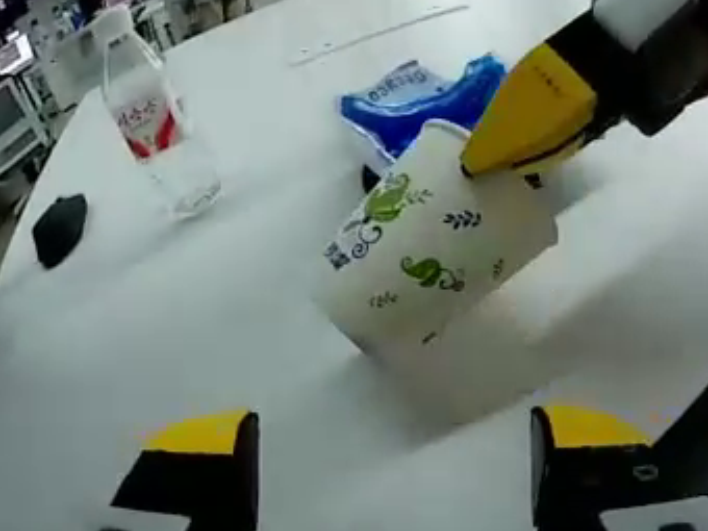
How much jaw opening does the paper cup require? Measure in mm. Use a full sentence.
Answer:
The physical width of the paper cup comes out to 76 mm.
